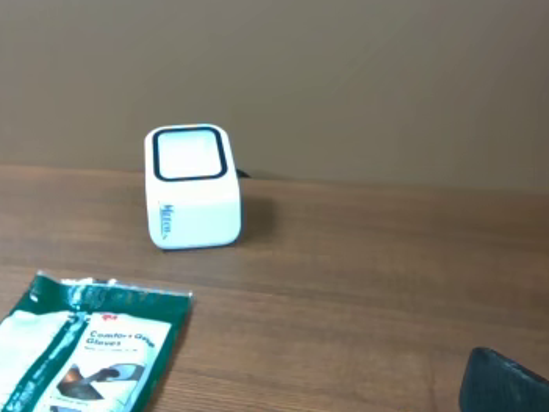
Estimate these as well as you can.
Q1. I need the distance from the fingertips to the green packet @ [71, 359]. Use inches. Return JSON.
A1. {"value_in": 11.0}

